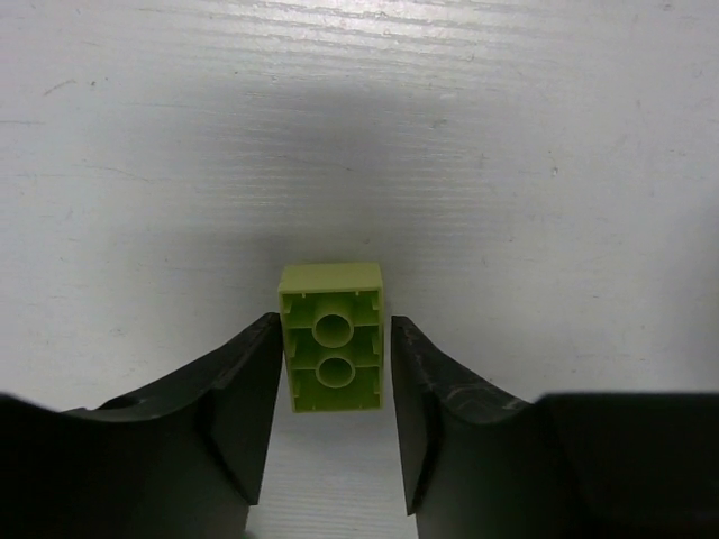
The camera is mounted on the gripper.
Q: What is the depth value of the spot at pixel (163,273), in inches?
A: 6.1 inches
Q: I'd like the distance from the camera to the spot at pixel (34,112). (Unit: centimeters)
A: 13.2 centimeters
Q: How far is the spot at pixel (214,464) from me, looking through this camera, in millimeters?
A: 82 millimeters
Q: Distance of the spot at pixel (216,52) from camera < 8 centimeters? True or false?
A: False
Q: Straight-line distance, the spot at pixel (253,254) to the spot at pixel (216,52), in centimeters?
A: 6.3 centimeters
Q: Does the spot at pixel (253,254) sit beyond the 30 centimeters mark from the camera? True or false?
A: False
